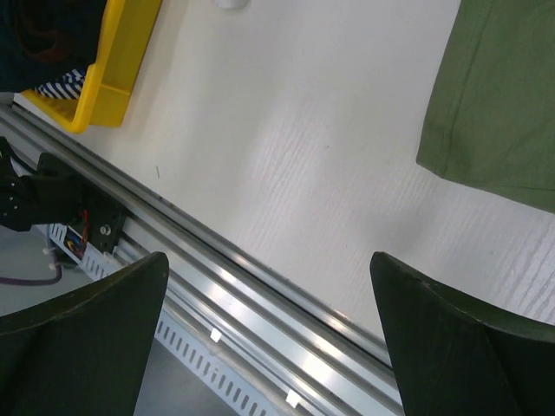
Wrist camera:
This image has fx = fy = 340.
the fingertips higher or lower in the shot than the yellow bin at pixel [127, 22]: lower
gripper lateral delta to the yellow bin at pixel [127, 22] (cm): left 16
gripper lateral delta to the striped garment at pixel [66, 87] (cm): left 25
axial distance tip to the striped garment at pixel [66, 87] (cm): 30
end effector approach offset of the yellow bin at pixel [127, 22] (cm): 31
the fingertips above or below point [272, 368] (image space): above
